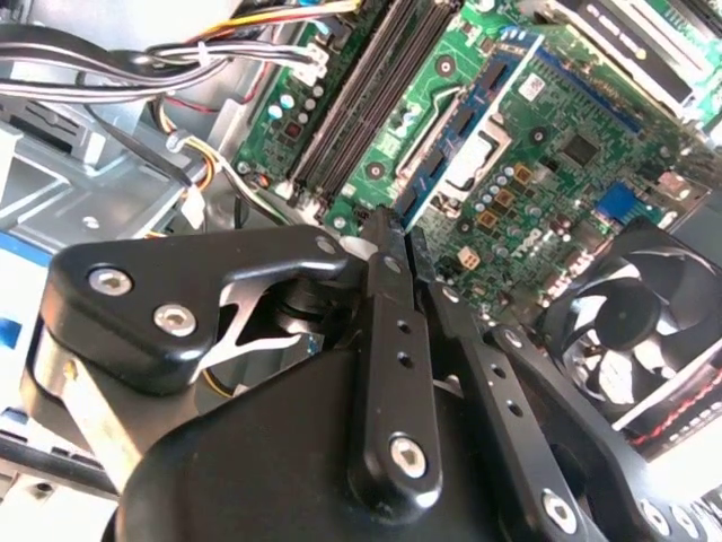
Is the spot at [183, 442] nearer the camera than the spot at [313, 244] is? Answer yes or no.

yes

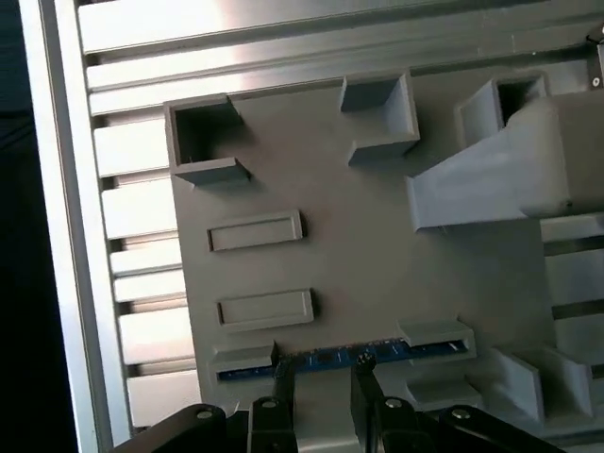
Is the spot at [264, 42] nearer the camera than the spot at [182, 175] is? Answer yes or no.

no

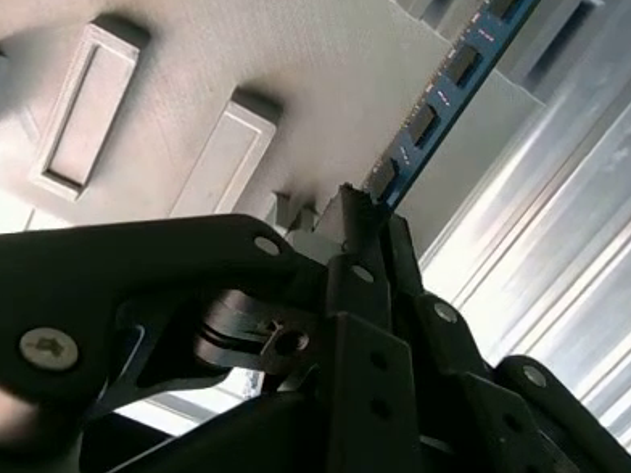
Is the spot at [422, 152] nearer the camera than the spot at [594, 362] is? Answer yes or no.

yes

